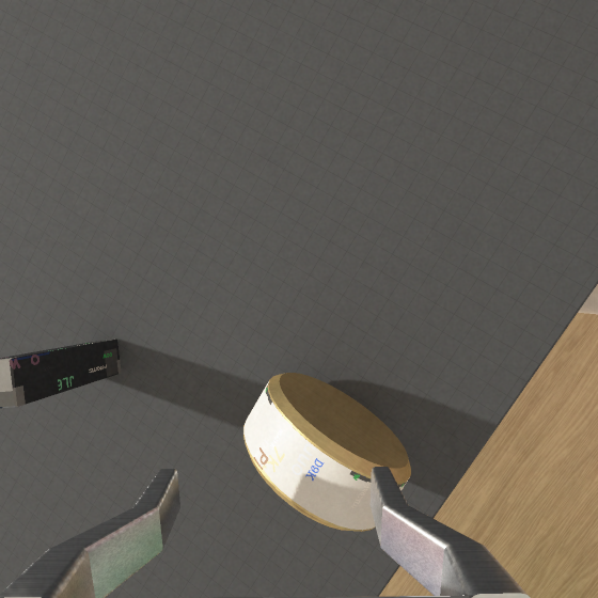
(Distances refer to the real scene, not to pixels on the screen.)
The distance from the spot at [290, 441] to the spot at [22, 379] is 14 cm.
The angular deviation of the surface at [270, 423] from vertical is 47 degrees.
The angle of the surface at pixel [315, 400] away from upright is 0 degrees.
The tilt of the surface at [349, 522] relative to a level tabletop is 31 degrees.
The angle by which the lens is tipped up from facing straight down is 11 degrees.
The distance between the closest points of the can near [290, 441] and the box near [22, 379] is 11 cm.
